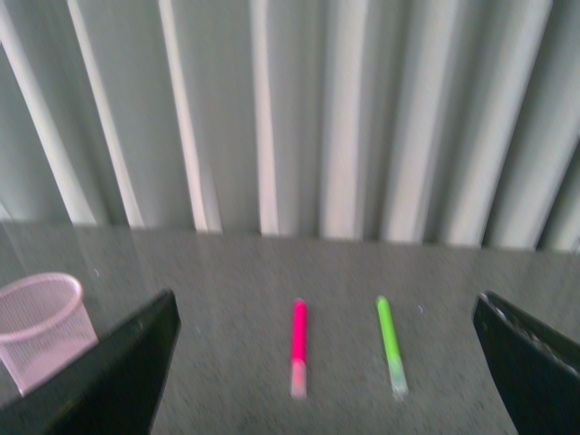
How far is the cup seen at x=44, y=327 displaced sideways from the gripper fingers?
Roughly 22.5 cm left for the cup seen at x=44, y=327.

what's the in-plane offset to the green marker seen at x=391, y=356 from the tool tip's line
The offset is 10.6 cm right and 26.5 cm down.

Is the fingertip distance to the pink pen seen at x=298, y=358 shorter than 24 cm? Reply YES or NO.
NO.

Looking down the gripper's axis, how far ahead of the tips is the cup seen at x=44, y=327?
Around 15.0 cm forward.

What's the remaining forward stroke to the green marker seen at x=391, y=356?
20.0 cm along the approach axis.

